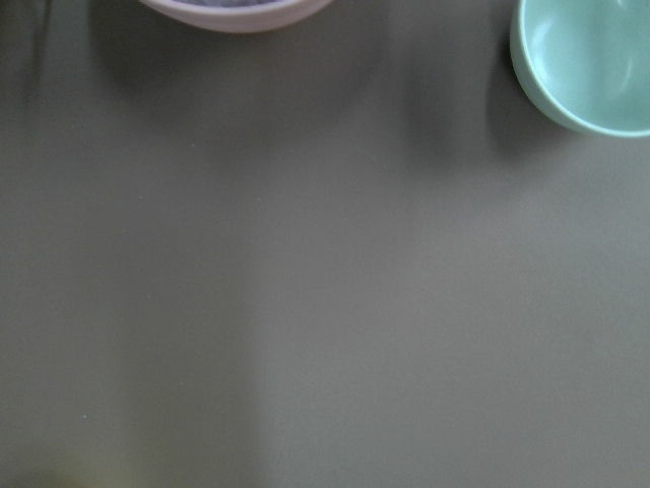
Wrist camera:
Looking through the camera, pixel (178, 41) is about 12 in away.
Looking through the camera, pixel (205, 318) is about 13 in away.
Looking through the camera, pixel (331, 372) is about 13 in away.
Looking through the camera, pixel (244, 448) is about 13 in away.
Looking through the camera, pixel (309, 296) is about 13 in away.
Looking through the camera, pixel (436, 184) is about 13 in away.
